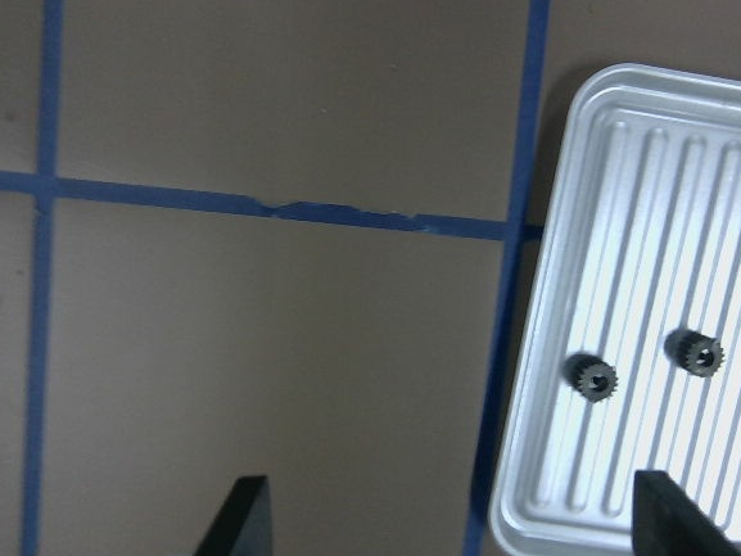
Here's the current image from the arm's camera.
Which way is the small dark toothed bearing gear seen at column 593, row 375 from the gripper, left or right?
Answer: right
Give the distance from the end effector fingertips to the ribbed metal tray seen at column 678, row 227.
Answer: 21.7 centimetres
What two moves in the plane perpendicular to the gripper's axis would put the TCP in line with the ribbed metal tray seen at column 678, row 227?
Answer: 13.1 centimetres to the right, 6.4 centimetres up
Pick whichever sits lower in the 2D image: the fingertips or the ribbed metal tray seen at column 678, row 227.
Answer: the fingertips
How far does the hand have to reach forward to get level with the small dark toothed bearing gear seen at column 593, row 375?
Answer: 14.9 centimetres
